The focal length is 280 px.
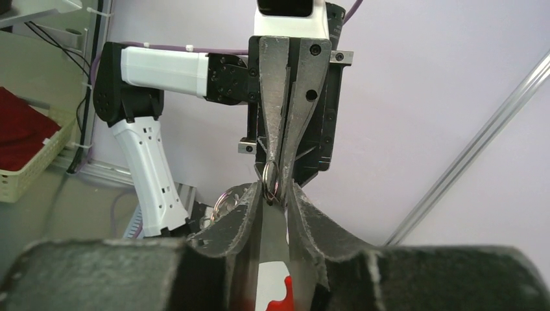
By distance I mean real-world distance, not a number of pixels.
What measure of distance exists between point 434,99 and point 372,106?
0.18m

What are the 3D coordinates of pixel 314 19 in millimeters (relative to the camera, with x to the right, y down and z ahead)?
(29, -104, 212)

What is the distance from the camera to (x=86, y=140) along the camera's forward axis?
677mm

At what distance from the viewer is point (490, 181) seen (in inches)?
30.97

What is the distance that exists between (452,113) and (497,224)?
322 millimetres

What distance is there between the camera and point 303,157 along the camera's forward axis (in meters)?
0.22

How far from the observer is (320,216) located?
0.10 metres

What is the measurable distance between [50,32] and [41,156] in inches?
9.87

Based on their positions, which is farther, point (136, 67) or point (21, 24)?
point (21, 24)

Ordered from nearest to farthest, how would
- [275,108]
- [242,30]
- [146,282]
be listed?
[146,282] < [275,108] < [242,30]

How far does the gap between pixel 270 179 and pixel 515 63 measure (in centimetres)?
89.4

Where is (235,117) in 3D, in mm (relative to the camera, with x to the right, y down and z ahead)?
(-109, -97, 719)

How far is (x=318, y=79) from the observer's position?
19.0 cm

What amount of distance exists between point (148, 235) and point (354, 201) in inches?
25.70

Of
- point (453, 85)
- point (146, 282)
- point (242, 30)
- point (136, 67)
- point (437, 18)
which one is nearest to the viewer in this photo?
point (146, 282)

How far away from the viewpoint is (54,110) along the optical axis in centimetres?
67.8

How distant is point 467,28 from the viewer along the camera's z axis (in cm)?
67.3

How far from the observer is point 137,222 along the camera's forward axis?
2.050 feet

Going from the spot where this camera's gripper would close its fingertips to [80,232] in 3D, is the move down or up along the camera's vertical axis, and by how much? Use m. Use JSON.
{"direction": "down", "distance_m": 0.137}

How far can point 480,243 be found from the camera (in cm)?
76.0

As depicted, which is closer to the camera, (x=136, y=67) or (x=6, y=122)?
(x=136, y=67)

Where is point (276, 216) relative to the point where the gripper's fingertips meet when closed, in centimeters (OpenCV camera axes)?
(0.1, 1.8, 0.8)

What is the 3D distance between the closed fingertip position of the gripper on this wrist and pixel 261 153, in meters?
0.08

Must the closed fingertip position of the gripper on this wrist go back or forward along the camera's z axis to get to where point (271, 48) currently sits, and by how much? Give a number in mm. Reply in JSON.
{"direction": "forward", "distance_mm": 46}

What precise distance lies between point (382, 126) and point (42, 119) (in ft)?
2.89

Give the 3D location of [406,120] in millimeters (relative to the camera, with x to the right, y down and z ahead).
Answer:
(364, -100, 786)

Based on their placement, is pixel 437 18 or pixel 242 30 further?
pixel 437 18
